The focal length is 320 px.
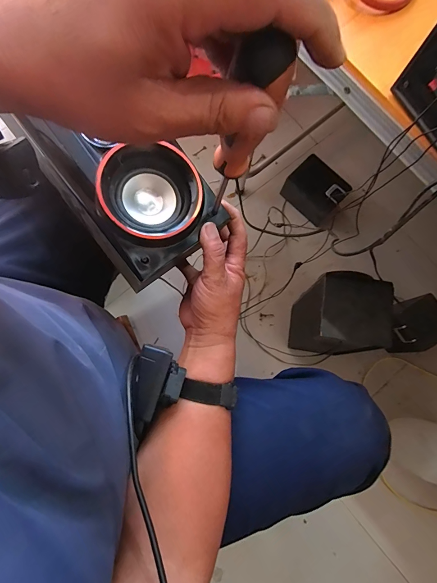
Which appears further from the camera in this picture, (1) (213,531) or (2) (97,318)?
(2) (97,318)

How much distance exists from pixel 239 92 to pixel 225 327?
233mm

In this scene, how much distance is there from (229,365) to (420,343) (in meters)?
0.555

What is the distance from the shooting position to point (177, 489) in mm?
285

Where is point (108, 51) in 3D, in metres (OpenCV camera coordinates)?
(-0.042, -0.091, 0.122)

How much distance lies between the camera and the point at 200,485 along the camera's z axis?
0.288 meters

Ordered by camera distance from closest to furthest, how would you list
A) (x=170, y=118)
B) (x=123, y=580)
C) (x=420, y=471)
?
(x=170, y=118) → (x=123, y=580) → (x=420, y=471)

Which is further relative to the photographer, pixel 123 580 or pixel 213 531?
pixel 213 531

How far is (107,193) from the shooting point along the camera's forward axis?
1.011 ft

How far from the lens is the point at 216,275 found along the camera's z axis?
33.2 cm

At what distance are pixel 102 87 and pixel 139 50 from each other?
2.2 cm

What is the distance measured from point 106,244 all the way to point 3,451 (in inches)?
10.03

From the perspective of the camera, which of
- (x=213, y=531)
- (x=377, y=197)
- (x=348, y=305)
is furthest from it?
(x=377, y=197)

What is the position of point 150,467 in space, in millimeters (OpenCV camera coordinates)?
(-64, 164, 301)

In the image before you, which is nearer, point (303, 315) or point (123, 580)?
point (123, 580)

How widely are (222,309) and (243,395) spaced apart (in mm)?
121

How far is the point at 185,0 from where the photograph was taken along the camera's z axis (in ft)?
0.376

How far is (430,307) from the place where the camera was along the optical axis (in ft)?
2.248

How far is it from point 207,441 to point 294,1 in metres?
0.315

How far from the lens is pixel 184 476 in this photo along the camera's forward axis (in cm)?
29.1

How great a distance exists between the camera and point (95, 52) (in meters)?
0.122

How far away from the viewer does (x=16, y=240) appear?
38.8 centimetres

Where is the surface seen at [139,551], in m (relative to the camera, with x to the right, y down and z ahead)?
(-0.064, 0.210, 0.261)
